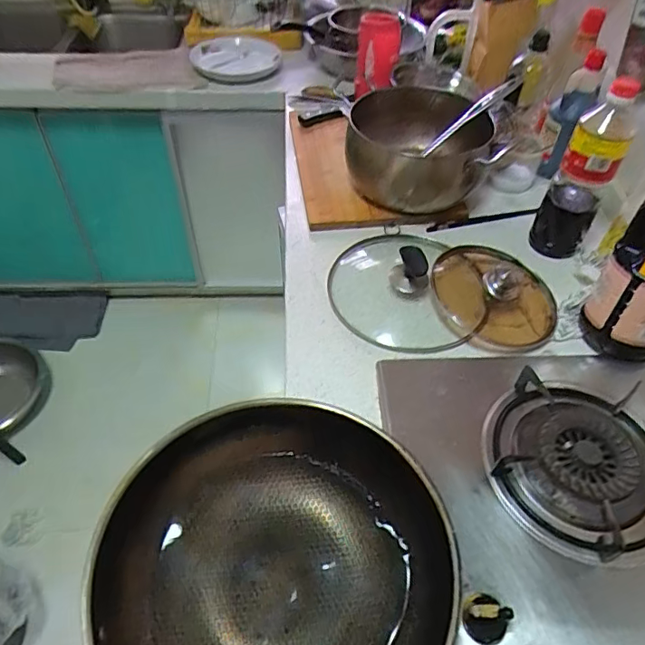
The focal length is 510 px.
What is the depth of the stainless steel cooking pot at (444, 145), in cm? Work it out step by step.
Endpoints: (345, 156), (502, 156)
Real span ≈ 28.2 cm
Span in the image = 502 − 345 = 157 px
Distance from the camera = focal length × real span ÷ span in the image = 510 × 28.2 ÷ 157 = 91.6 cm
